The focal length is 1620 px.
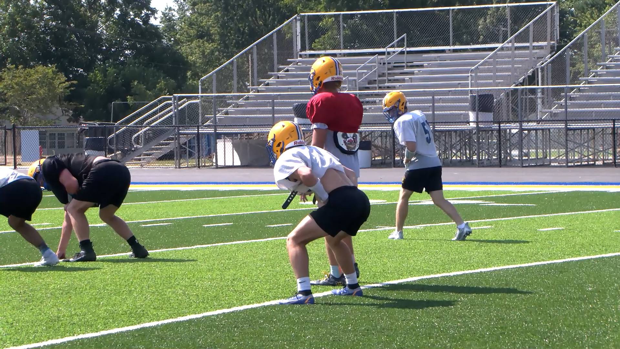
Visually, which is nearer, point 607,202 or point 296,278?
point 296,278

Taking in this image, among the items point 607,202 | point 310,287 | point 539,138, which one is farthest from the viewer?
point 539,138

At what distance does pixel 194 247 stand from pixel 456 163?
33.0 metres

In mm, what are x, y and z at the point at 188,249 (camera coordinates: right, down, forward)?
(-1282, 789, 17031)

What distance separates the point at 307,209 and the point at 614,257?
10731 millimetres

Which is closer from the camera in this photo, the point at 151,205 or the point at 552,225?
the point at 552,225

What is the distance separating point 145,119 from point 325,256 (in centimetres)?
5768

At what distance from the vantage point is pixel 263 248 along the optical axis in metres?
16.8

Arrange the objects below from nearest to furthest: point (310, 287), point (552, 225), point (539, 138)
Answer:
point (310, 287), point (552, 225), point (539, 138)

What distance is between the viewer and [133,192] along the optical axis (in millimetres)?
34250

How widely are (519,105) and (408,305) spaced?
117ft

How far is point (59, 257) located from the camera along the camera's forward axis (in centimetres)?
1577

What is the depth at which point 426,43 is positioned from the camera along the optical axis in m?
57.7

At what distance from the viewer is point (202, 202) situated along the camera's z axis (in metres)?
28.5

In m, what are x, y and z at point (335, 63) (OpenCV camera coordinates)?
(0.20, -0.89, 12.93)

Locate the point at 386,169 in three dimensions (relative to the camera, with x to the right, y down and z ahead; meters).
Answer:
(2.22, -0.16, 47.19)

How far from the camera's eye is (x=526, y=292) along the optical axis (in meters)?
11.6

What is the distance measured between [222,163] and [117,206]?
41197 mm

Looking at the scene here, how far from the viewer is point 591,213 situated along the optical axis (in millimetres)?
22375

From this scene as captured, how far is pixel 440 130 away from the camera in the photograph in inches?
1922

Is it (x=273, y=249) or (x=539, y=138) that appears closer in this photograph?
(x=273, y=249)

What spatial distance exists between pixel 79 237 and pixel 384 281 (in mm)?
3753

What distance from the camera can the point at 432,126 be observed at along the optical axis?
48.4 m
